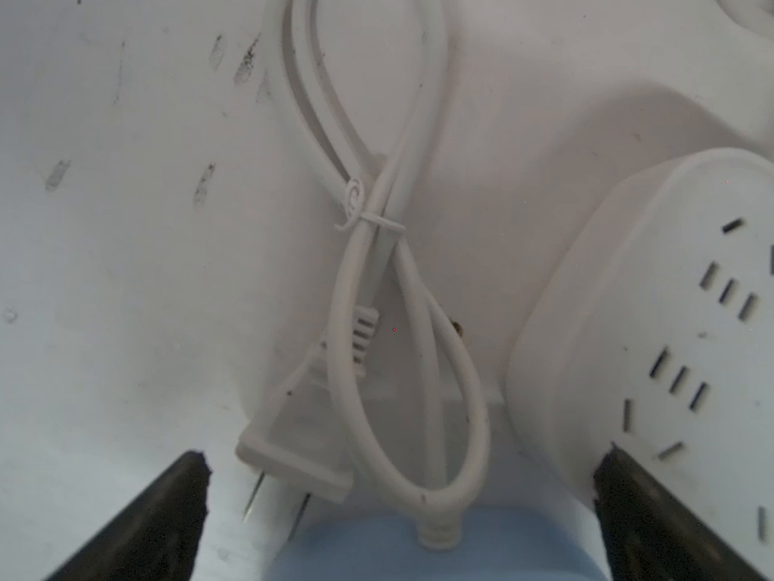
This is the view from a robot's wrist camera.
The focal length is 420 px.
Scanning the photo from the right edge inward, does the pale blue cube socket near column 386, row 565 show up later than the white square socket near column 740, row 350?
yes
If the image were mirrored left-to-right, which side would the pale blue cube socket near column 386, row 565 be on relative to the white square socket near column 740, row 350, right or left?
right
